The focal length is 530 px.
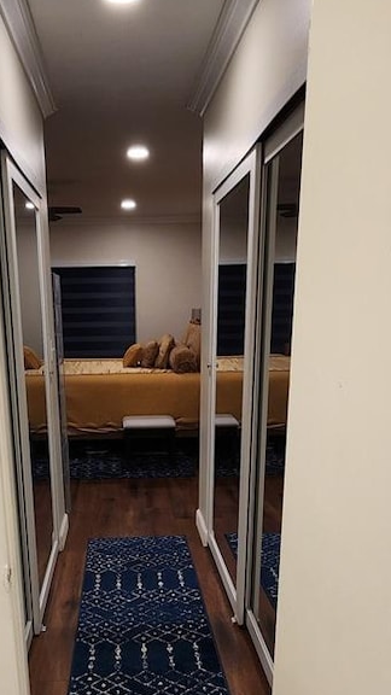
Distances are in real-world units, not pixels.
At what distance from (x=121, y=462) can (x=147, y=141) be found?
8.78ft

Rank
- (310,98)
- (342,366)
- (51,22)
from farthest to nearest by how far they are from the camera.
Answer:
(51,22)
(310,98)
(342,366)

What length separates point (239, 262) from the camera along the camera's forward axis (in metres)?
2.67

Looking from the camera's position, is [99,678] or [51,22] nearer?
[99,678]

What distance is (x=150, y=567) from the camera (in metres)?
2.89

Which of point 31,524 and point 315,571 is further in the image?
point 31,524

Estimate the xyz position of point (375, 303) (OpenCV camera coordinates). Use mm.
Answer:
(255, -51, 818)

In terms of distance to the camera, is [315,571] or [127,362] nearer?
[315,571]

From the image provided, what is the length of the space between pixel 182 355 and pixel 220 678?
12.3 ft

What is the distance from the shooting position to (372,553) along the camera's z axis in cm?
78

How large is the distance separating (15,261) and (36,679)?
1732 millimetres

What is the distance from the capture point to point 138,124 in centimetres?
392

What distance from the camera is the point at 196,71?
3.05 metres

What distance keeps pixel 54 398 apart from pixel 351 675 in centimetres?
257

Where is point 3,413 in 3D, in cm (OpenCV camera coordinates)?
(-40, 14, 106)

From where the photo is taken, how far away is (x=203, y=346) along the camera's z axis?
3.40 m

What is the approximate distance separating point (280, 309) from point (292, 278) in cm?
21

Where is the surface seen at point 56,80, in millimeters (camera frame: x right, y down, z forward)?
(-758, -1359, 3051)

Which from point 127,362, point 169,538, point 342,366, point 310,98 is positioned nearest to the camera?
point 342,366

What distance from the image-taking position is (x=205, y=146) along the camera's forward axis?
3444 millimetres

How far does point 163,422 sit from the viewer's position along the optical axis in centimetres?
496

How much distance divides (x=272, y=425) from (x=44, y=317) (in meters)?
1.48

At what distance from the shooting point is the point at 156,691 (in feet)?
6.20
